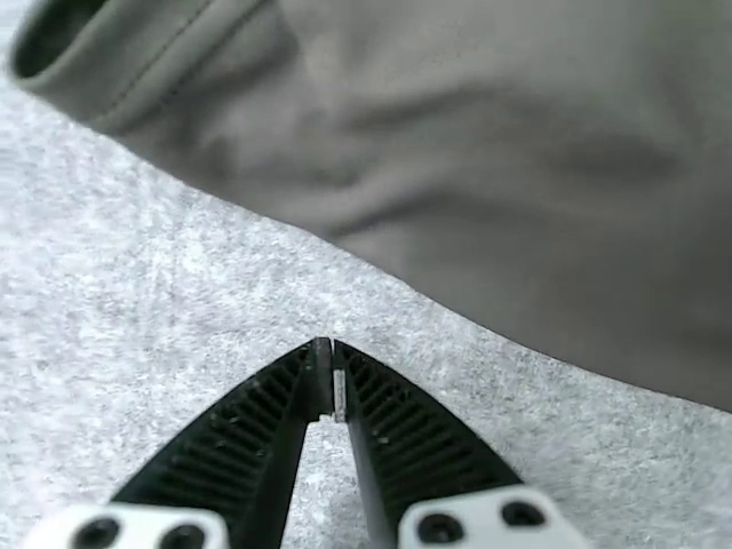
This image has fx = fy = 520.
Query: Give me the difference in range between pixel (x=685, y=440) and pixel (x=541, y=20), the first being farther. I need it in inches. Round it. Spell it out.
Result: two inches
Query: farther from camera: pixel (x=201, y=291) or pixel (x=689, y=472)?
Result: pixel (x=689, y=472)
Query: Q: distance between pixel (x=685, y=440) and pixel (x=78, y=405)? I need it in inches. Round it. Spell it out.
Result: nine inches
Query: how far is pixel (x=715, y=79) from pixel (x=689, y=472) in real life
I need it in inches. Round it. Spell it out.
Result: six inches
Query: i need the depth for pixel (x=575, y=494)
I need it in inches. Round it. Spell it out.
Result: eight inches
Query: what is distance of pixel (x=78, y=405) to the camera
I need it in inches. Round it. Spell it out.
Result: seven inches
